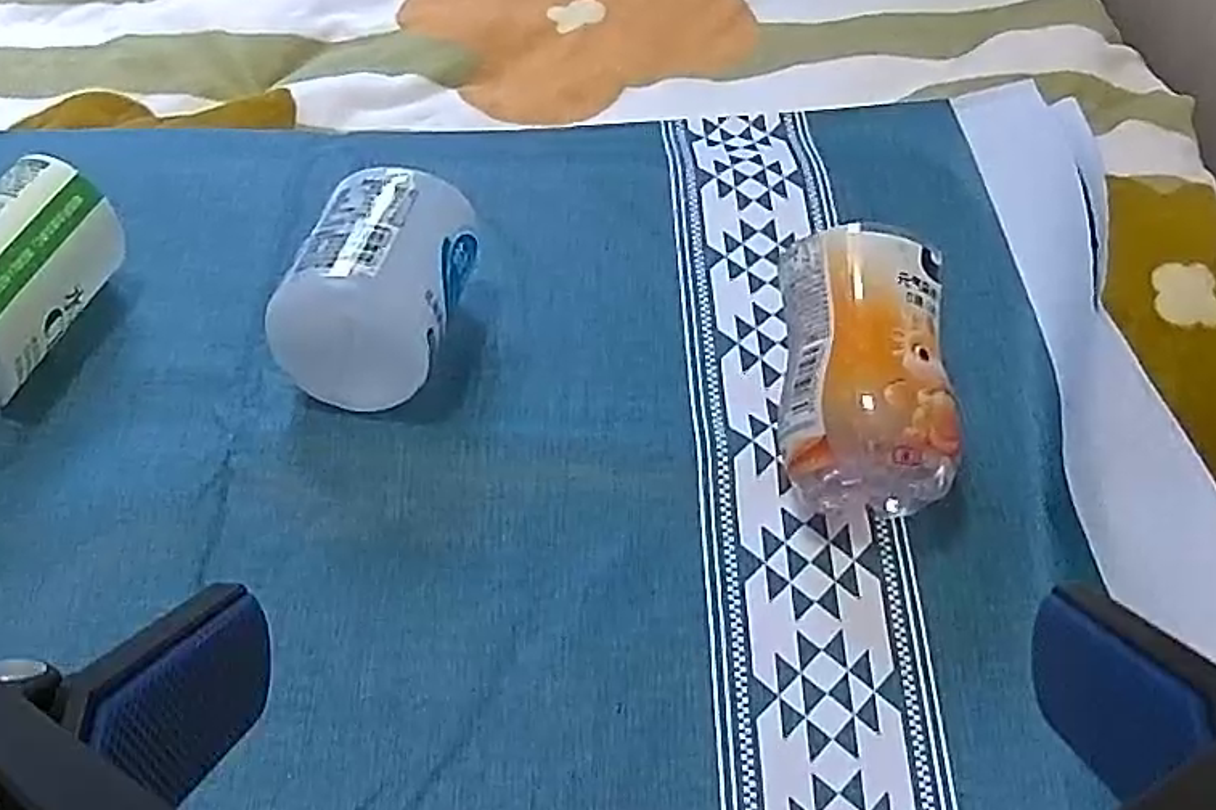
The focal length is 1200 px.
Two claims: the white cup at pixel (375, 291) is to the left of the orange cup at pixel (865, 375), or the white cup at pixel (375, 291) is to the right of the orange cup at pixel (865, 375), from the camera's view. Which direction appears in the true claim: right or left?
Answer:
left
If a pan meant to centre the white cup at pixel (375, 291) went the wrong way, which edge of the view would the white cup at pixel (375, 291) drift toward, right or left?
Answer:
left
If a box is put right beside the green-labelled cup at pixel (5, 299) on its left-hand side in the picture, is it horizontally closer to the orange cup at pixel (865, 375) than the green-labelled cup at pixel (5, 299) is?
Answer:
no
